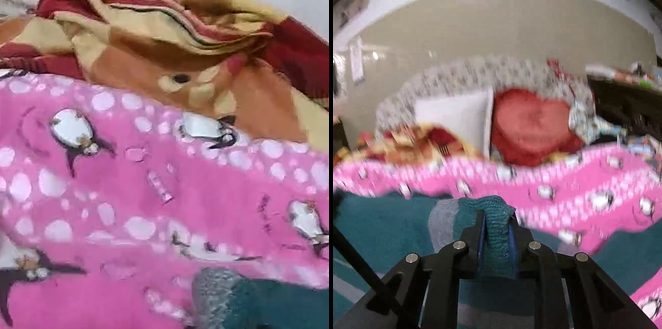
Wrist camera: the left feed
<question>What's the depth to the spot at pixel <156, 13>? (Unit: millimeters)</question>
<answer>roughly 477 mm</answer>
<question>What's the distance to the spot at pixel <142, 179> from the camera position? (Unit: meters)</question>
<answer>roughly 0.253 m</answer>
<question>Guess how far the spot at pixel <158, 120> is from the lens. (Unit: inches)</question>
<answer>roughly 11.8 in</answer>
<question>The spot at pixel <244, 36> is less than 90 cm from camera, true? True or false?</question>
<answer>true</answer>
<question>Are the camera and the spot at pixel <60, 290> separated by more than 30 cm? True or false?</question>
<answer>false</answer>
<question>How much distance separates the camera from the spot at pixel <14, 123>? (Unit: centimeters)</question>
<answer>roughly 25.3 cm</answer>
